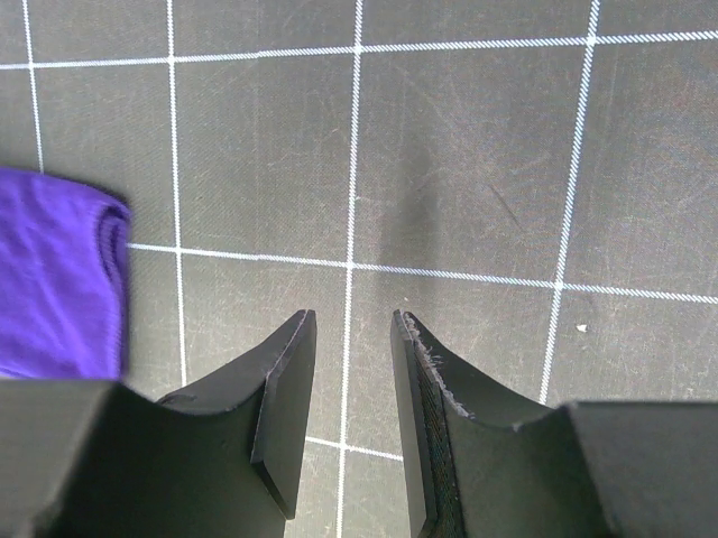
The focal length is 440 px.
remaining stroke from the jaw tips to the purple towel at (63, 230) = 11.2cm
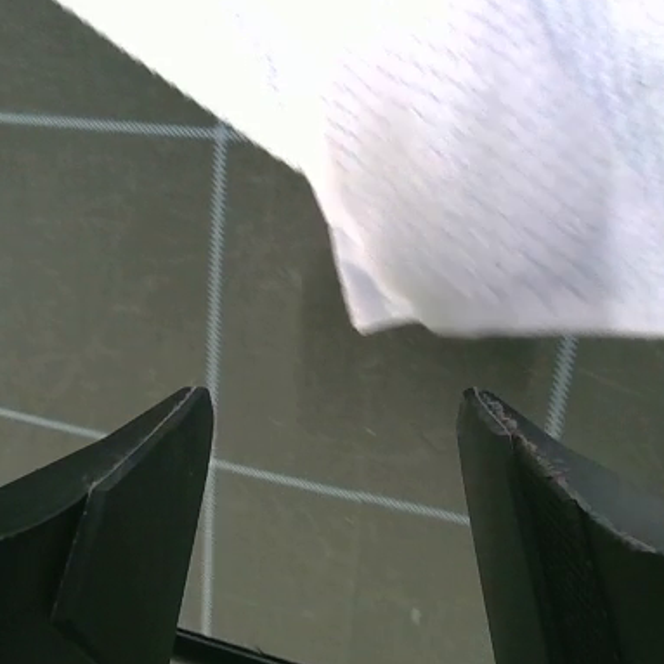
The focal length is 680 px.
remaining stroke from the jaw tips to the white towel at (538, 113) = 6.1cm
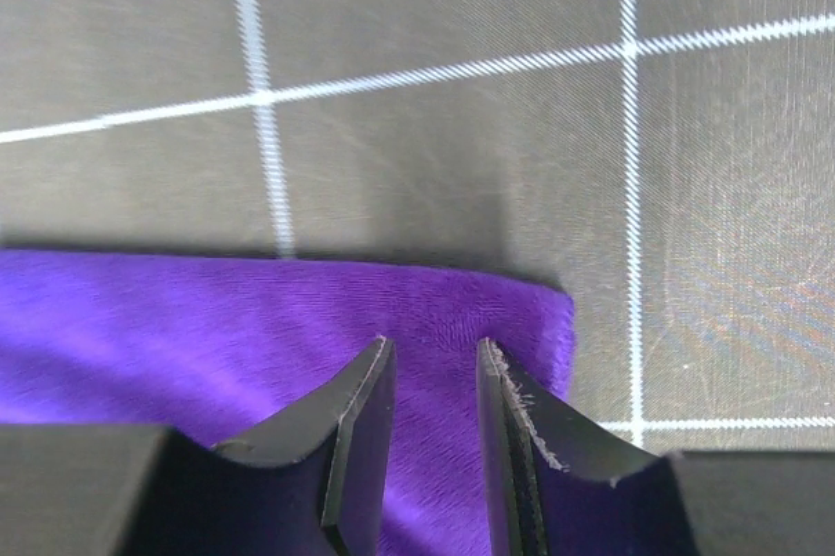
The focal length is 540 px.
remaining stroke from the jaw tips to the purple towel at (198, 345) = 1.3cm
